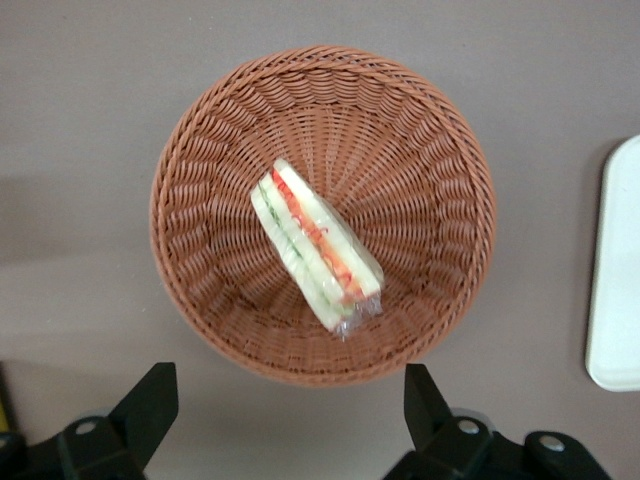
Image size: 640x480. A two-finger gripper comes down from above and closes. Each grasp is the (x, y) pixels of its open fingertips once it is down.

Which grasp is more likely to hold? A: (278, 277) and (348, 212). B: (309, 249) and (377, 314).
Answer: A

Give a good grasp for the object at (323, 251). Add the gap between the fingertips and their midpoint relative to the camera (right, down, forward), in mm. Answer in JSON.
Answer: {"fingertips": [[276, 272], [346, 211]], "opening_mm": 74, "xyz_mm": [-9, -2, 302]}

